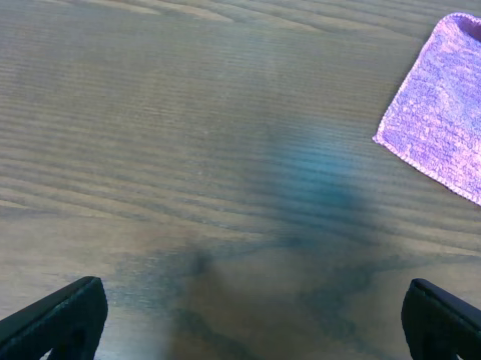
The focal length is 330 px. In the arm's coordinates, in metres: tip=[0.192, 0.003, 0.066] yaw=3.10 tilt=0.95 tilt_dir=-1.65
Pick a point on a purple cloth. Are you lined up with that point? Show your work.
Purple cloth: pixel (475, 123)
Going straight down, the gripper lands at: (241, 321)
Error right in the picture ≈ 0.163 m
Error up in the picture ≈ 0.130 m
Picture right, in the arm's axes = (cos(yaw), sin(yaw)) = (cos(3.10), sin(3.10)) = (-0.999, 0.042)
Picture up, in the arm's axes = (-sin(yaw), cos(yaw)) = (-0.042, -0.999)
Move = error right × picture right + error up × picture up = 0.163 × (-0.999, 0.042) + 0.130 × (-0.042, -0.999) = (-0.168, -0.123) m
Goal = tip + move = (0.192, 0.003) + (-0.168, -0.123) = (0.024, -0.120) m
Distance to move = √((-0.168)² + (-0.123)²) = 0.208 m
Lined up (within 0.02 m)? 0.208 ≥ 0.02, so no
